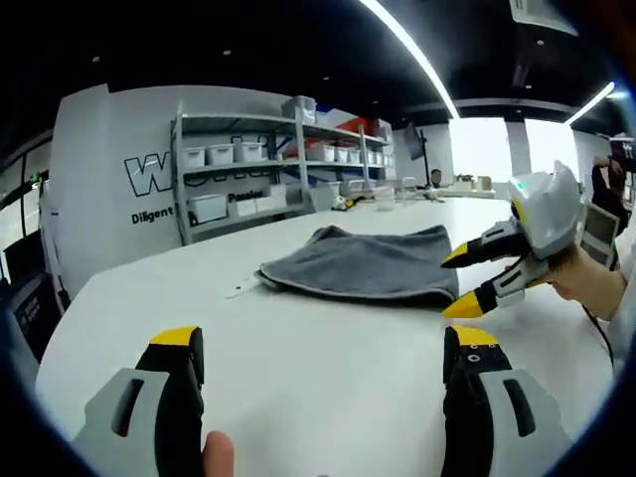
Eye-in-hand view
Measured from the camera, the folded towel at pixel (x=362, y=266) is 0.37 meters away.
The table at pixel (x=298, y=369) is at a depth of 0.17 meters.
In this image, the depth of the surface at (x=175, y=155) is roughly 1.80 meters.
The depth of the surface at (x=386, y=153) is 4.85 meters.
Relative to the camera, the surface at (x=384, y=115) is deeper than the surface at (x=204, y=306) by 4.46 meters.
